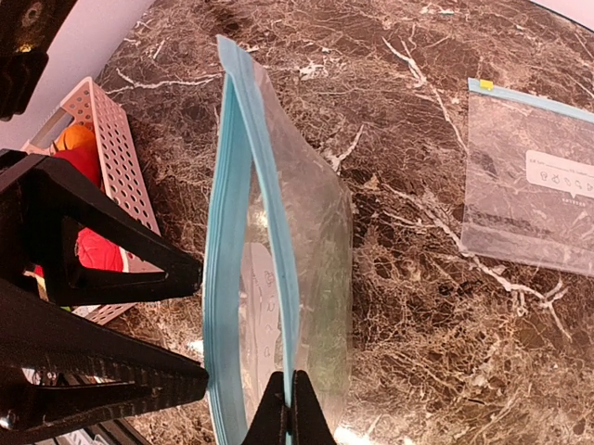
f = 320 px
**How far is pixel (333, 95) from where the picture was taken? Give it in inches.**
12.2 inches

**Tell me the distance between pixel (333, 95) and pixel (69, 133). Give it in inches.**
12.8 inches

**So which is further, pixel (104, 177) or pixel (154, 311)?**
pixel (154, 311)

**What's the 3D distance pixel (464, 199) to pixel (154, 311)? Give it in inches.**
12.8 inches

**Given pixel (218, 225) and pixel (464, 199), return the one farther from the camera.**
pixel (464, 199)

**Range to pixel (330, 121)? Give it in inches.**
11.9 inches

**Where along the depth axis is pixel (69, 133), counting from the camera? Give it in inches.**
12.8 inches

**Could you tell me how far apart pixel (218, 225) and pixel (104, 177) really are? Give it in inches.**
9.1 inches

